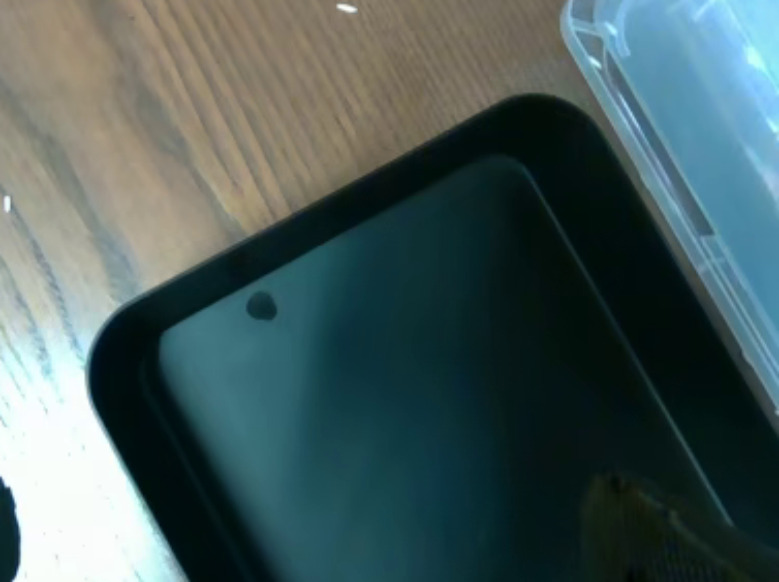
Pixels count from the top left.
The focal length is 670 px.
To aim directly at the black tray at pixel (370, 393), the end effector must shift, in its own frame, down.
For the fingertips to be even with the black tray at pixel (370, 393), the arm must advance 0.133 m.
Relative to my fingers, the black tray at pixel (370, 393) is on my right.
